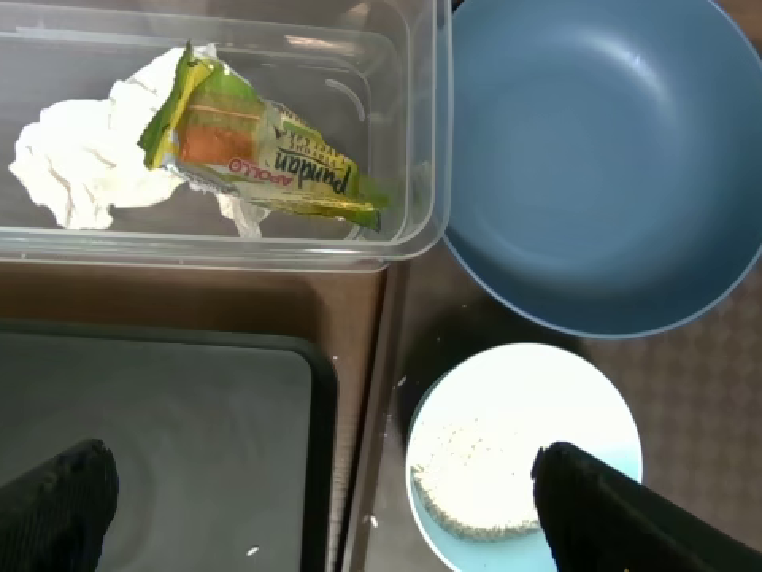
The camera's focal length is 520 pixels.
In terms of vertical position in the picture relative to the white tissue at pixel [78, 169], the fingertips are further down.
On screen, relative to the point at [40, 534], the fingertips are higher.
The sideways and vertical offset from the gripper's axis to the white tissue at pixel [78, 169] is 120 millimeters to the left and 13 millimeters up.
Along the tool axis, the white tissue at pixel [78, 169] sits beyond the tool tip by 180 millimeters.
